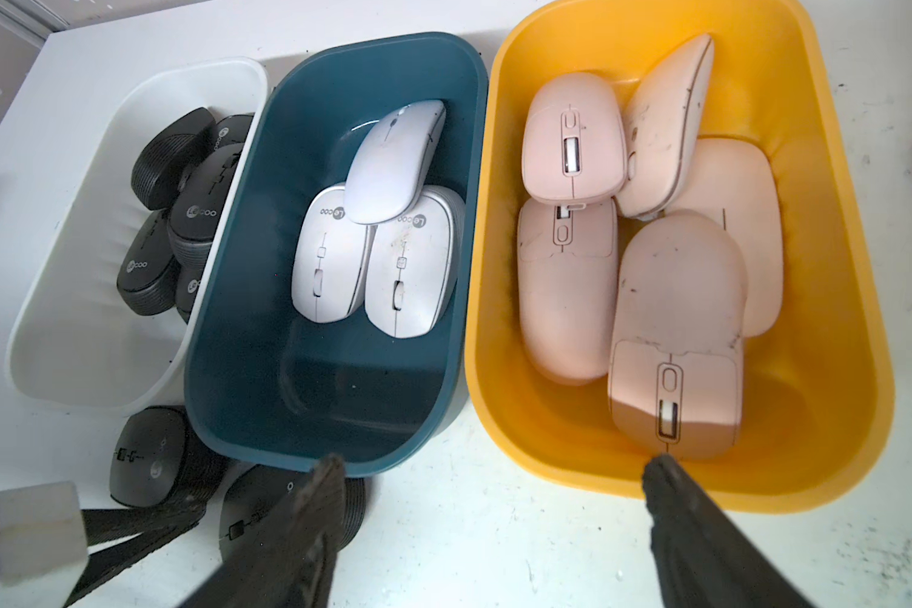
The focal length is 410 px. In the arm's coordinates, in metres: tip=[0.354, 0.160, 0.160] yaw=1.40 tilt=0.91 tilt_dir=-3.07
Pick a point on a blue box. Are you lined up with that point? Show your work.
Blue box: at (230, 388)
Spot straight below the gripper: (554, 458)
Error right in the picture ≈ -0.194 m
Error up in the picture ≈ 0.029 m
Picture right, in the arm's axes = (cos(yaw), sin(yaw)) = (cos(1.40), sin(1.40)) = (0.170, 0.985)
Picture up, in the arm's axes = (-sin(yaw), cos(yaw)) = (-0.985, 0.170)
Move = error right × picture right + error up × picture up = -0.194 × (0.170, 0.985) + 0.029 × (-0.985, 0.170) = (-0.062, -0.186) m
New position = tip + move = (0.354, 0.160) + (-0.062, -0.186) = (0.292, -0.026) m
Length of the move = √((-0.062)² + (-0.186)²) = 0.196 m
Lined up (within 0.02 m)? 0.196 ≥ 0.02, so no
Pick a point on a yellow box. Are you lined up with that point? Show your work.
Yellow box: at (823, 324)
Spot straight below the gripper: (554, 458)
Error right in the picture ≈ 0.118 m
Error up in the picture ≈ 0.052 m
Picture right, in the arm's axes = (cos(yaw), sin(yaw)) = (cos(1.40), sin(1.40)) = (0.170, 0.985)
Picture up, in the arm's axes = (-sin(yaw), cos(yaw)) = (-0.985, 0.170)
Move = error right × picture right + error up × picture up = 0.118 × (0.170, 0.985) + 0.052 × (-0.985, 0.170) = (-0.031, 0.125) m
New position = tip + move = (0.354, 0.160) + (-0.031, 0.125) = (0.323, 0.285) m
Length of the move = √((-0.031)² + 0.125²) = 0.129 m
Lined up (within 0.02 m)? 0.129 ≥ 0.02, so no
